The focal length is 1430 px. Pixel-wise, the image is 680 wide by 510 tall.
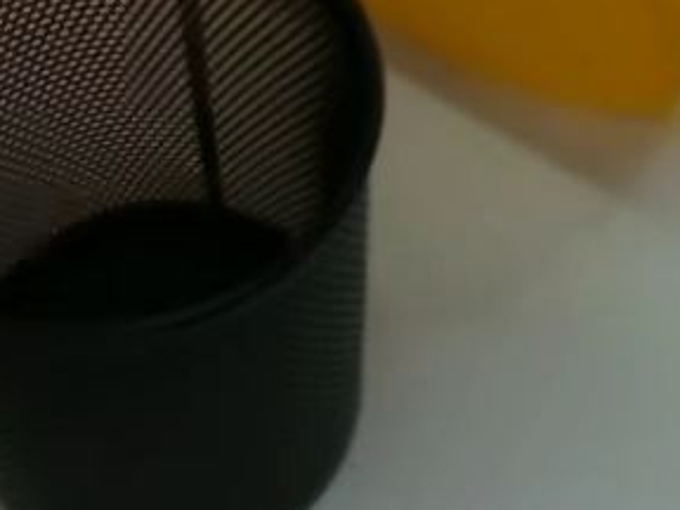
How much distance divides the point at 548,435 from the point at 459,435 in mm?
18

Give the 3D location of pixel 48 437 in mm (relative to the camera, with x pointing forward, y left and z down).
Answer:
(224, 45, 28)

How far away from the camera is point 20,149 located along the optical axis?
271 mm

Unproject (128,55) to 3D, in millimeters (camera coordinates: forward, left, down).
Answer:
(262, 38, -36)

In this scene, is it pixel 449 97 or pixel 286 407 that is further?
pixel 449 97

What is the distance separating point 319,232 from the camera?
19.9 centimetres

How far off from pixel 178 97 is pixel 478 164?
8.1cm

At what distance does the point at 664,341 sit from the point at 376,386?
0.062 meters

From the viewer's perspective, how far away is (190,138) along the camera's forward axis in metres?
0.285

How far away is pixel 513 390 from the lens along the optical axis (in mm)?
297

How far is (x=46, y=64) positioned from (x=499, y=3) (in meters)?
0.100

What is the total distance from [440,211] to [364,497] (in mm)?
69

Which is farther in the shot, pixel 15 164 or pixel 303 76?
pixel 15 164

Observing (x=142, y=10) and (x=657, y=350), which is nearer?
(x=142, y=10)

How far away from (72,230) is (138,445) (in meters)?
0.088

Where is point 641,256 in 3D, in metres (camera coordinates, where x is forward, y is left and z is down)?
(0.313, -0.066, 0.000)

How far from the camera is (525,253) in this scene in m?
0.313

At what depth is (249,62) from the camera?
25.6 centimetres

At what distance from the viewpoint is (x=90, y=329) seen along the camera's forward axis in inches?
7.46

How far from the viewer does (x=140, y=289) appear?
30.2 centimetres

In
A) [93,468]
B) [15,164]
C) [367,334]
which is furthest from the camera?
[367,334]

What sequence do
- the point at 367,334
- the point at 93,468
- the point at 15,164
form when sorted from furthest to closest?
1. the point at 367,334
2. the point at 15,164
3. the point at 93,468

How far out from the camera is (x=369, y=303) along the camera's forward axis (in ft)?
1.009
